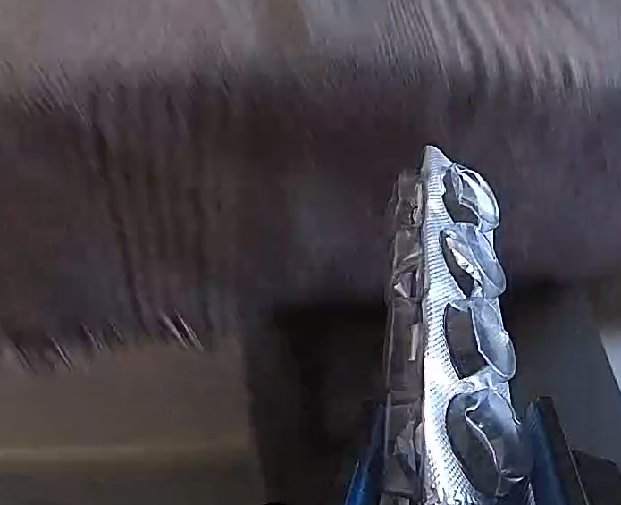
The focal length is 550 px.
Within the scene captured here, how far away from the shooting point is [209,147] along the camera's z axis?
17.9cm

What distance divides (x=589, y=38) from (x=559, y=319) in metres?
0.159

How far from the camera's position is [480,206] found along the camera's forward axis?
0.479ft

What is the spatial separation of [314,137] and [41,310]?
6.03 inches

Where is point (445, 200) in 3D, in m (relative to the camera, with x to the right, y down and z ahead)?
(0.035, -0.014, 0.140)

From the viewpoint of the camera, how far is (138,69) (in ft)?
0.530

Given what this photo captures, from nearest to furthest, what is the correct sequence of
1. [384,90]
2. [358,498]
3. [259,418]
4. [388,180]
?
[358,498] → [384,90] → [388,180] → [259,418]

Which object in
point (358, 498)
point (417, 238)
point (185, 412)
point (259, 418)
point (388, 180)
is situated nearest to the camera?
point (358, 498)

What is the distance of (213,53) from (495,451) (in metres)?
0.139

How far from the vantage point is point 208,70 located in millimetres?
162

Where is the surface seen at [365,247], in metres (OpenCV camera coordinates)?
(0.023, -0.002, 0.232)

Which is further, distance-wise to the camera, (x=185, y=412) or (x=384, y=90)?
(x=185, y=412)

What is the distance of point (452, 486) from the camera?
0.088 m

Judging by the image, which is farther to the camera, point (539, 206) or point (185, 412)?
point (185, 412)

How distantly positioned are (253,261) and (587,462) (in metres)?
0.170

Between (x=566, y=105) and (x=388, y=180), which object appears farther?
(x=388, y=180)

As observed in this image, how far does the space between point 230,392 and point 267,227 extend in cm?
19.9

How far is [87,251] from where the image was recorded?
8.29 inches

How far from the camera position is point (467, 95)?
17.0 cm

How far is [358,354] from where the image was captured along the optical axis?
0.879ft

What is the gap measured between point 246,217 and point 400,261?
0.091 m

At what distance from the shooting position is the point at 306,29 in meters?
0.173

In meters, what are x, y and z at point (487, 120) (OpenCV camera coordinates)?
(0.059, -0.046, 0.177)
